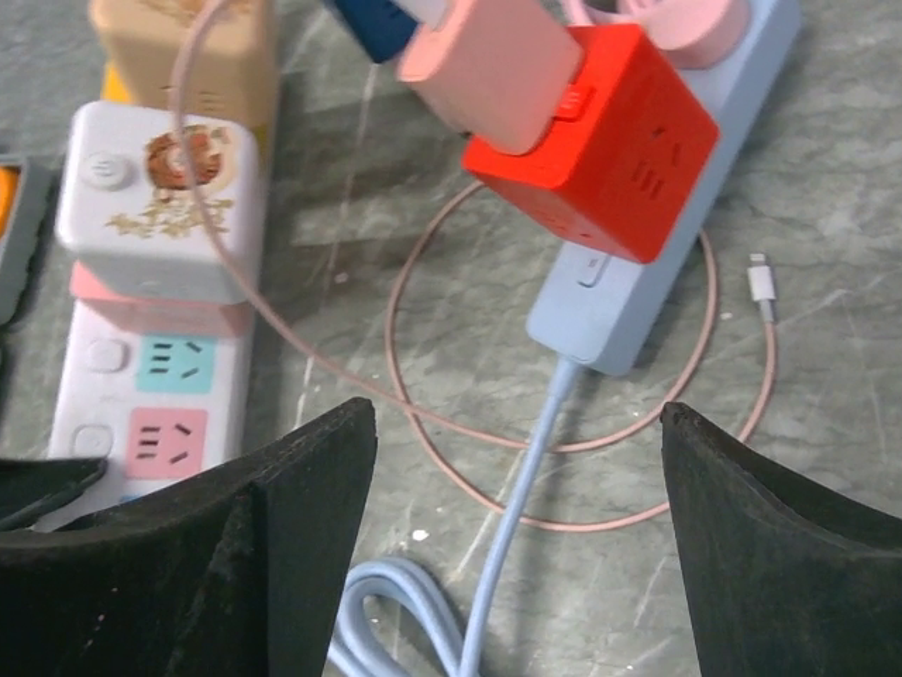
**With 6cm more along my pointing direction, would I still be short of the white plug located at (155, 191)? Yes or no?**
Yes.

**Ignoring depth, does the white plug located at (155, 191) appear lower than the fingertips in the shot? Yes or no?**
No.

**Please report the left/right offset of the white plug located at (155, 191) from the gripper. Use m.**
Close to 0.126m to the left.

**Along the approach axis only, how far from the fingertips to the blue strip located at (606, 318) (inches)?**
3.0in along the approach axis.

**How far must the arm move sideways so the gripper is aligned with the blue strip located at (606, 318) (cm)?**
Around 3.1cm to the right.

